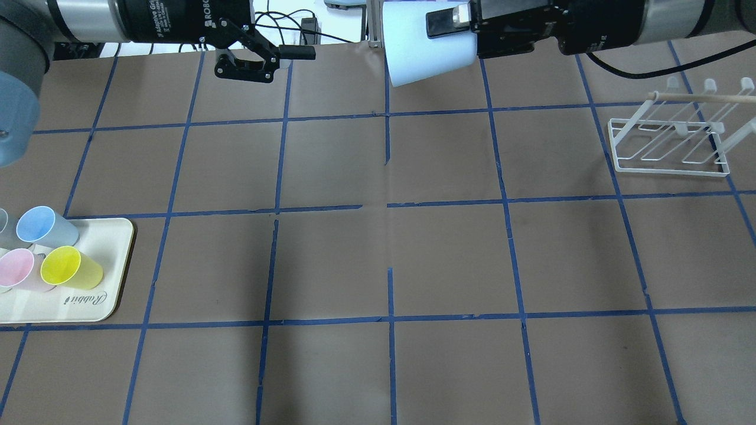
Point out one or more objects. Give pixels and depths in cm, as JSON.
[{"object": "blue plastic cup on tray", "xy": [41, 225], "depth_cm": 86.4}, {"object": "yellow plastic cup", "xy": [62, 265], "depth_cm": 82.5}, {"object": "pink plastic cup", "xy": [20, 270], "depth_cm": 82.1}, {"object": "white wire cup rack", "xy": [694, 122], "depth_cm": 91.2}, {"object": "cream serving tray", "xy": [106, 241], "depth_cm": 88.0}, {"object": "grey plastic cup", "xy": [10, 239], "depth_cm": 83.7}]
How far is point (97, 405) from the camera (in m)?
0.75
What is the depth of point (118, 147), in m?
0.99
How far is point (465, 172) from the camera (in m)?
0.91
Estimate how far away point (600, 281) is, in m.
0.80
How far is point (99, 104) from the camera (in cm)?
104.4
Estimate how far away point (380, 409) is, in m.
0.72
